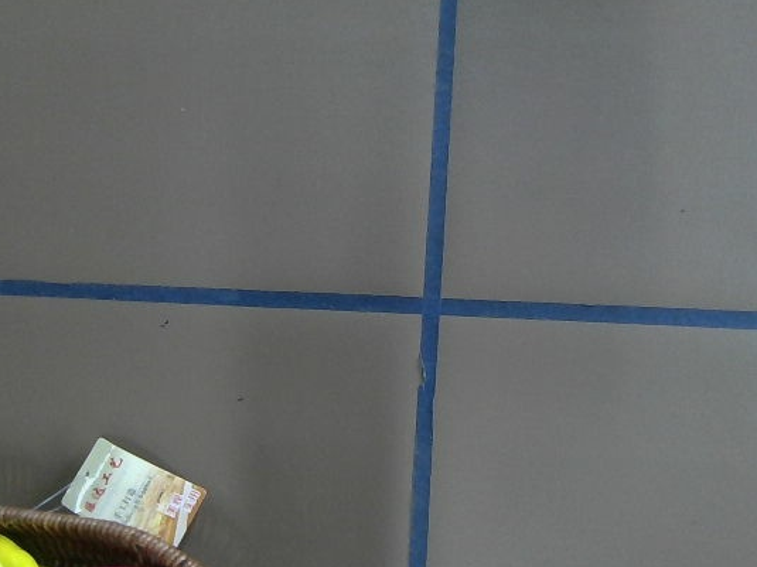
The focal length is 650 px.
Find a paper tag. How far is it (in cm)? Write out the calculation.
Position in the image: (116, 485)
Edges: (79, 471), (188, 524)
Size in the image = sqrt((188 - 79)^2 + (524 - 471)^2) = 121 px
Actual size ≈ 7.1 cm
Depth = focal length * actual size / size in the image = 650 * 7.1 / 121 = 38.1 cm
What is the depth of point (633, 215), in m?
0.38
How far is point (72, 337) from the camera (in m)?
0.40
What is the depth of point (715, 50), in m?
0.38
